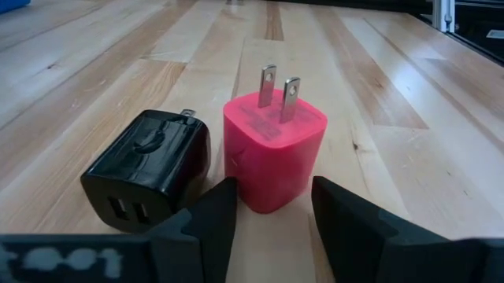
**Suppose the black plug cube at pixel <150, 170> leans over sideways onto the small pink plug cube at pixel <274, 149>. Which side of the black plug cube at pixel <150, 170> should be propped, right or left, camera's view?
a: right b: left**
a

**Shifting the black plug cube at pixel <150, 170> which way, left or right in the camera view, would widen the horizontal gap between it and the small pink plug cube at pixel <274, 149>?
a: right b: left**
b

